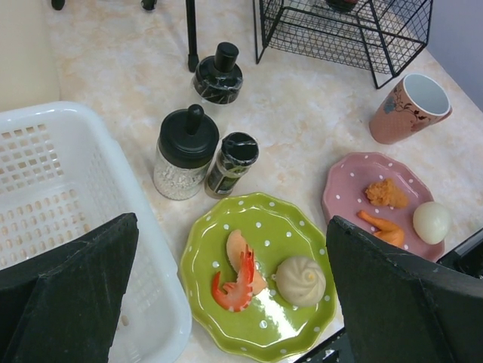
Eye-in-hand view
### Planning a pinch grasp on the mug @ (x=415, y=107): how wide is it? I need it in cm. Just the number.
7.8

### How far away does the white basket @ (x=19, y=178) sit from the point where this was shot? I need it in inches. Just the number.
13.7

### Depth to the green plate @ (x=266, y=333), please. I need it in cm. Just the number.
36.6

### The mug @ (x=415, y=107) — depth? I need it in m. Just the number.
0.466

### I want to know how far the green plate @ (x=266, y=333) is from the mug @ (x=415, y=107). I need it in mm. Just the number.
371

